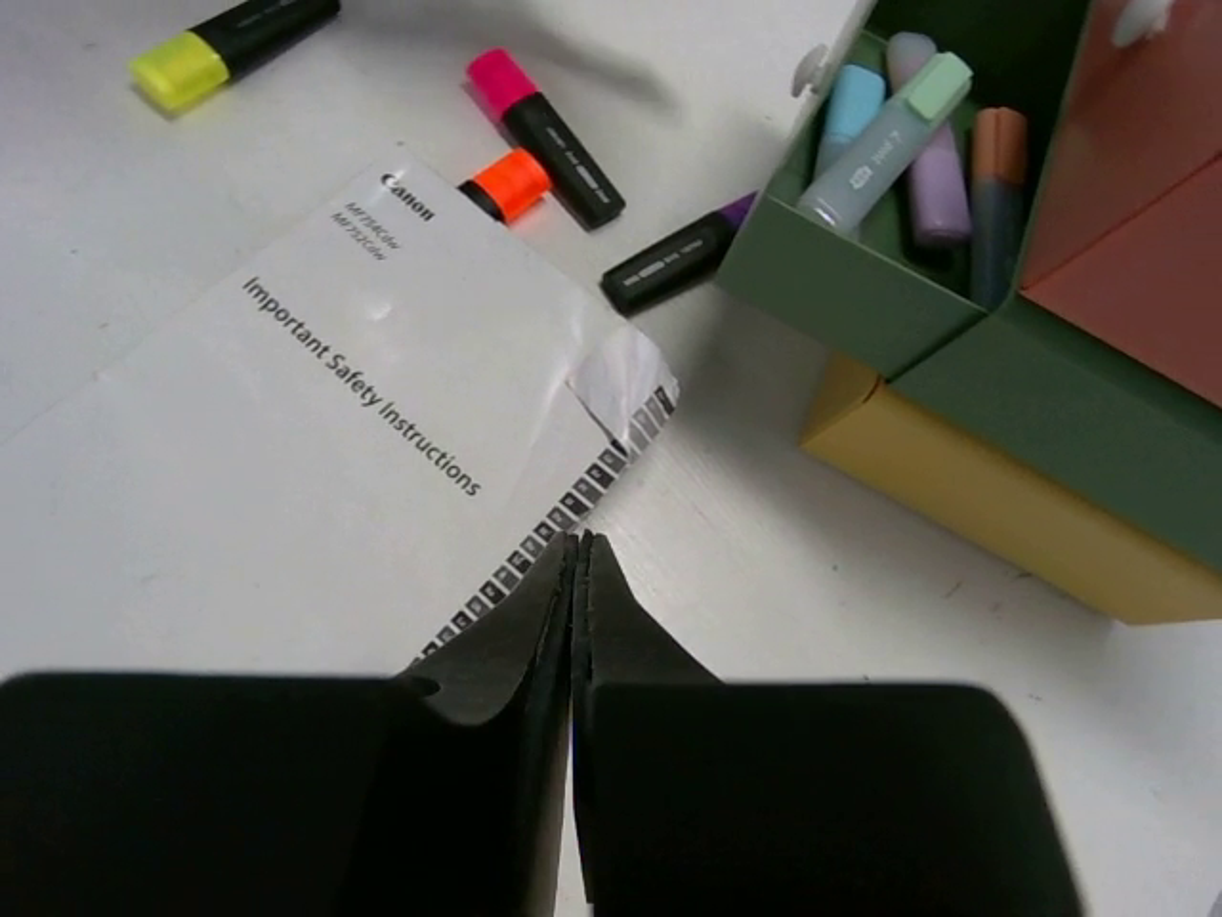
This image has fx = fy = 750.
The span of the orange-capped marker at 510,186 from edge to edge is 2.5 cm.
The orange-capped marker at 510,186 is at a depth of 35.8 cm.
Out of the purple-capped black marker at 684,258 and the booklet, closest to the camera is the booklet.
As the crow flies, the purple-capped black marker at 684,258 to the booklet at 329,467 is 19.5 cm.
